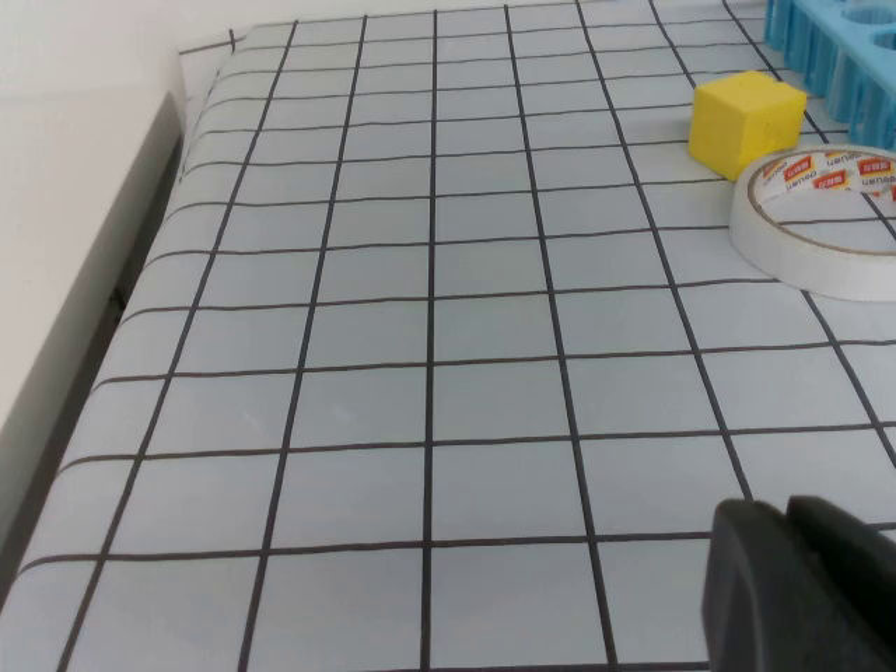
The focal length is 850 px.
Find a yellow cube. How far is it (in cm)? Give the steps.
Pixel: (748, 122)
Edge pixels: (692, 119), (799, 133)
Size in the image = √((799 − 692)² + (133 − 119)²) = 108 px
Physical size ≈ 5.1 cm
Distance = focal length × physical size ÷ size in the image = 850 × 5.1 ÷ 108 = 40.1 cm
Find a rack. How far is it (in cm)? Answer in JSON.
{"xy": [839, 51], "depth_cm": 43.6}
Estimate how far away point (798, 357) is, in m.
0.33
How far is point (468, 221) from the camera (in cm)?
41.4
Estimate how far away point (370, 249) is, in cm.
39.9
